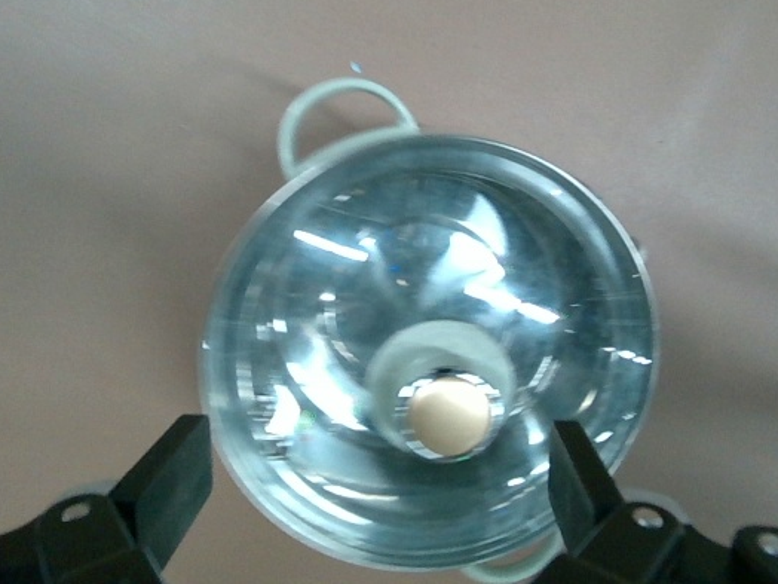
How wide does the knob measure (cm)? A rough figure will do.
3
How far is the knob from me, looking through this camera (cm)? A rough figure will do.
24
